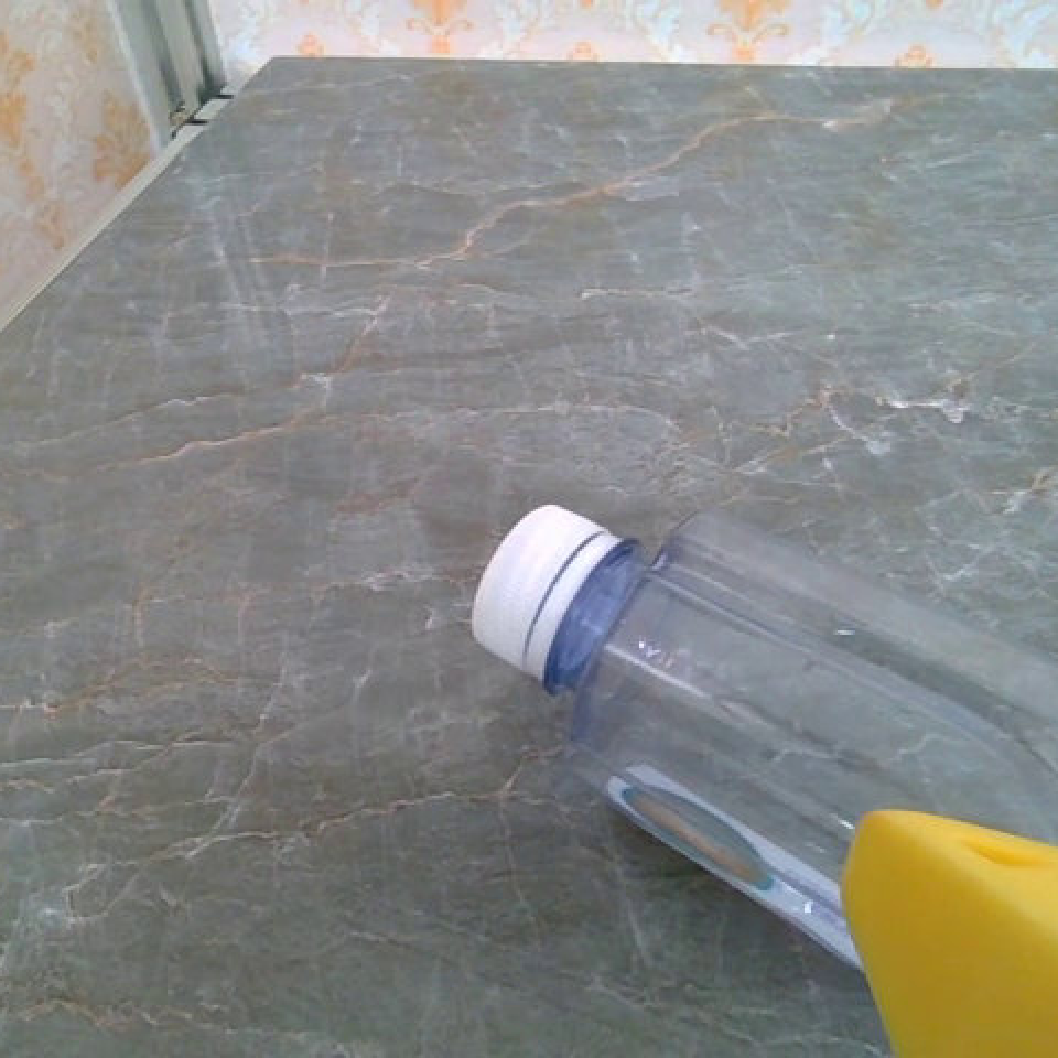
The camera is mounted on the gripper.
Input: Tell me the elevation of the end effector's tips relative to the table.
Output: ~74 mm
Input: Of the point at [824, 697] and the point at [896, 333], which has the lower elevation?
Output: The point at [896, 333]
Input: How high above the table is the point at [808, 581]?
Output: ~51 mm
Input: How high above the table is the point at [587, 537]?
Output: ~43 mm
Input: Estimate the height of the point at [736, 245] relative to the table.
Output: ~0 mm
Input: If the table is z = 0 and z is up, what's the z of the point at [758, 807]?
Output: ~34 mm
